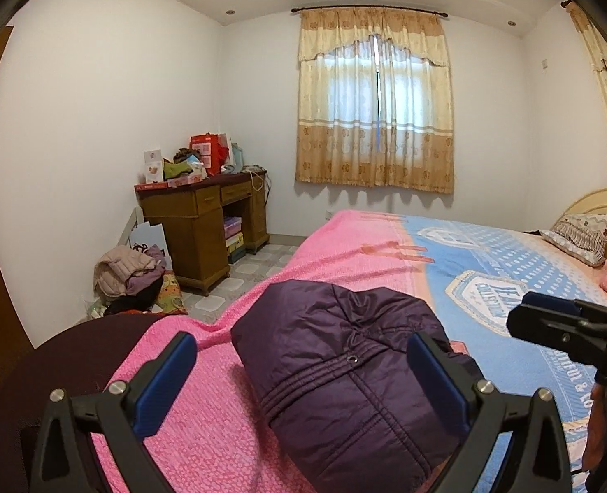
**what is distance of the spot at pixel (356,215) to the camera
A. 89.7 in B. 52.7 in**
B. 52.7 in

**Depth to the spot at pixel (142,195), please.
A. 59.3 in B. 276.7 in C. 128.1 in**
A. 59.3 in

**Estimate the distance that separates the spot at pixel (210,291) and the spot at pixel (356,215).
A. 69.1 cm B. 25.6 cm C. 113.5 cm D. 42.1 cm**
C. 113.5 cm

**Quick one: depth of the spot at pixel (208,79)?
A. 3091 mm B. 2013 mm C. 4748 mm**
B. 2013 mm

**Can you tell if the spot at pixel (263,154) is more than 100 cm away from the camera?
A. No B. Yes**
B. Yes

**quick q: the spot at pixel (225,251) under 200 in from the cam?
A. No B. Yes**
B. Yes

